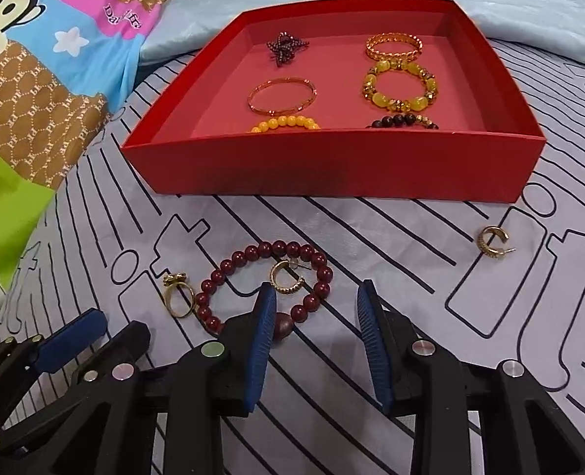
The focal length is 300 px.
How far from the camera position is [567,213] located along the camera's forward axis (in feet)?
0.407

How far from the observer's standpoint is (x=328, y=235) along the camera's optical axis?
0.158 m

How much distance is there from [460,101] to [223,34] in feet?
0.764

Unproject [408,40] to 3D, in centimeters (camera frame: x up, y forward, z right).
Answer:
(20.0, 24.7, 11.6)

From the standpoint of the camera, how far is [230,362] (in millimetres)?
79

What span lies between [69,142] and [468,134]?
0.405 metres

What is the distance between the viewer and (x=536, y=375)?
0.094 m

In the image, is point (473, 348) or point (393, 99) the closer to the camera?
point (473, 348)

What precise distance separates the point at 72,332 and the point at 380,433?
16.4cm

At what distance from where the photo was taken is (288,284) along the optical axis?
0.492 feet

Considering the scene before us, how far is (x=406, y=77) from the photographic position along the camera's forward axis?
0.711 feet

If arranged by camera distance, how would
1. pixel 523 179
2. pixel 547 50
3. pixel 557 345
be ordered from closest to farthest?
pixel 557 345
pixel 523 179
pixel 547 50

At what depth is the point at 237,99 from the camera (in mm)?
249

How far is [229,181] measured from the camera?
17.4 cm

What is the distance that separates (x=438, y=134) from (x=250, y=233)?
0.365ft

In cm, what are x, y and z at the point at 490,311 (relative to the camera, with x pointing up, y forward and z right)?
(-3.6, 11.6, 9.0)

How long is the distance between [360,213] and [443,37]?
0.827 feet

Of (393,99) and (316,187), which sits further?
(393,99)

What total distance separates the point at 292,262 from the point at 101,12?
55.5 centimetres

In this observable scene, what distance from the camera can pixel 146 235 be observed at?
19.0 centimetres

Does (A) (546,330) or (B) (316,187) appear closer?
(A) (546,330)

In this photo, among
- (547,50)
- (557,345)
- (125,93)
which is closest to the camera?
(557,345)

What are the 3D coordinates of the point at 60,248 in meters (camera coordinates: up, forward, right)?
(-0.014, 0.209, -0.204)
